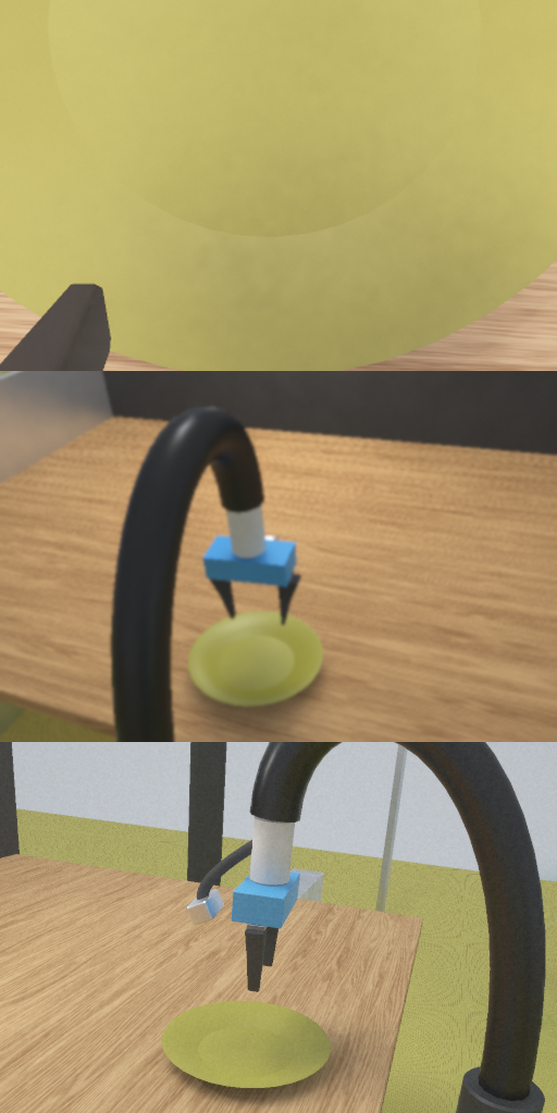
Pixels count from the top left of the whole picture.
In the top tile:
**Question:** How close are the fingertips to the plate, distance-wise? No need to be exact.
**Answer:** 4 in

